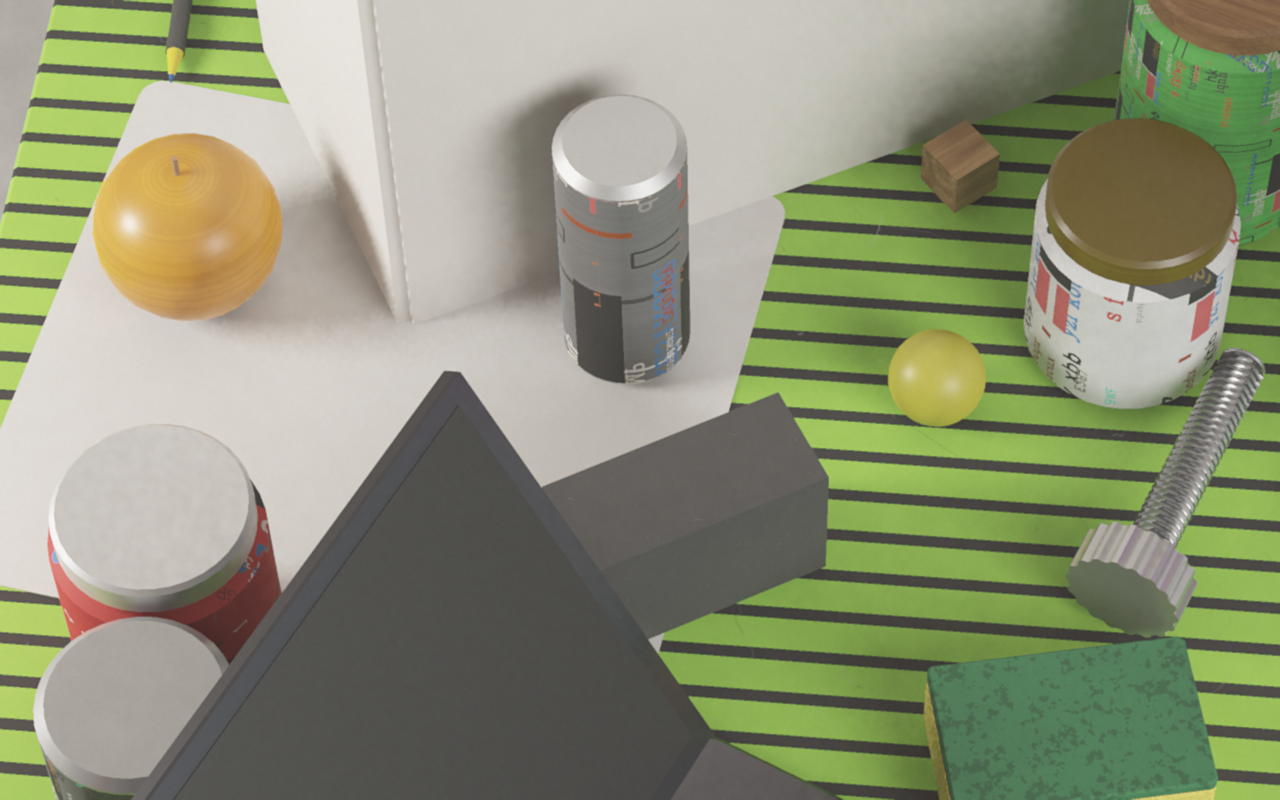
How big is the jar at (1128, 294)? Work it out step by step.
Real size ≈ 12.1 cm
Opposite edges: (1114, 407), (1150, 119)
Size in the image = √((1150 - 1114)² + (407 - 119)²) = 290 px
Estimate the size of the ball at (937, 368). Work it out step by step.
Real size ≈ 3.9 cm
Opposite edges: (937, 329), (937, 425)
Size in the image = 425 - 329 = 96 px
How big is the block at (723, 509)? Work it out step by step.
Real size ≈ 9.7 cm
Opposite edges: (595, 562), (823, 468)
Size in the image = √((823 - 595)² + (562 - 468)²) = 247 px
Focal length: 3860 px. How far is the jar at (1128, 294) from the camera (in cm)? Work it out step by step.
Distance from the camera = focal length × real size / size in the image = 3860 × 12.1 / 290 = 161.1 cm
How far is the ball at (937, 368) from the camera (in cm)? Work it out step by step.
Distance from the camera = focal length × real size / size in the image = 3860 × 3.9 / 96 = 156.8 cm
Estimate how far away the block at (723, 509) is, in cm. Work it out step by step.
Distance from the camera = focal length × real size / size in the image = 3860 × 9.7 / 247 = 151.6 cm
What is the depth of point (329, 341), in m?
1.622
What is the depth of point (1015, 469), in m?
1.579
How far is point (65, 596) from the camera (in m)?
1.444
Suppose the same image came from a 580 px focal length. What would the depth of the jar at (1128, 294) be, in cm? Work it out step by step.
Distance from the camera = focal length × real size / size in the image = 580 × 12.1 / 290 = 24.2 cm
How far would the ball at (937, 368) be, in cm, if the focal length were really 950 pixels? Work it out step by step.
Distance from the camera = focal length × real size / size in the image = 950 × 3.9 / 96 = 38.6 cm
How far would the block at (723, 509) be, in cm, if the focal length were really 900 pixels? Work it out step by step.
Distance from the camera = focal length × real size / size in the image = 900 × 9.7 / 247 = 35.3 cm
